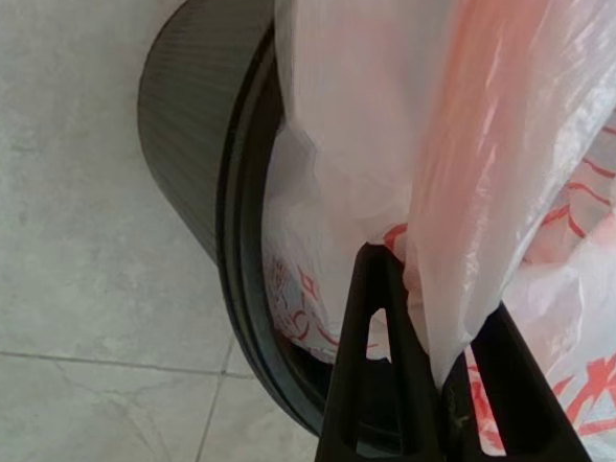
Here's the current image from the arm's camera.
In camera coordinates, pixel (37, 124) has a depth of 44.2 cm.
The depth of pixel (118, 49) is 45.1 cm.
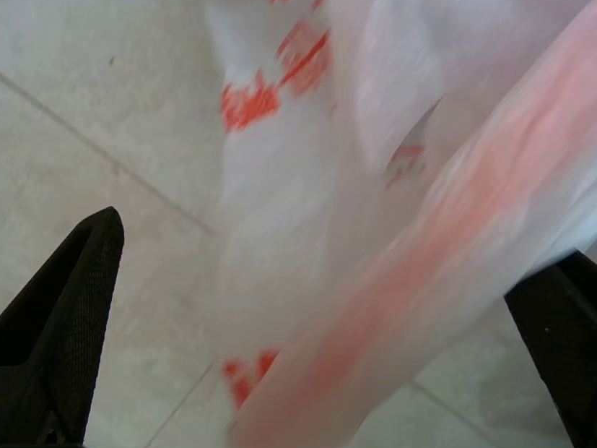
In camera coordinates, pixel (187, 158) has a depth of 44.2 cm.
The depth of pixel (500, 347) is 47.7 cm.
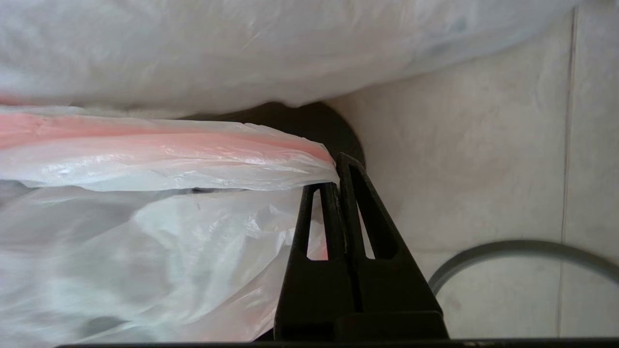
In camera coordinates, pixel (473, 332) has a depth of 42.1 cm.
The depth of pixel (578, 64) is 24.9 cm.
